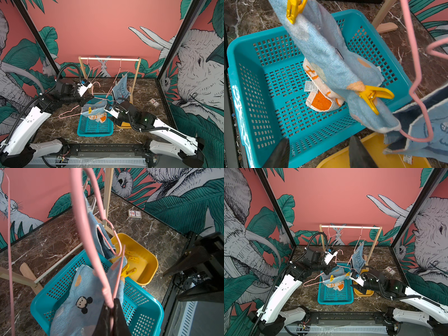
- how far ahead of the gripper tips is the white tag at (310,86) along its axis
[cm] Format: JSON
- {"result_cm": 24.4}
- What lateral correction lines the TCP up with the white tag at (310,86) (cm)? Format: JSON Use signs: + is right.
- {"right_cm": -2.0}
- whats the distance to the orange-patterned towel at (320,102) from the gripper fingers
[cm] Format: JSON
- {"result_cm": 26.3}
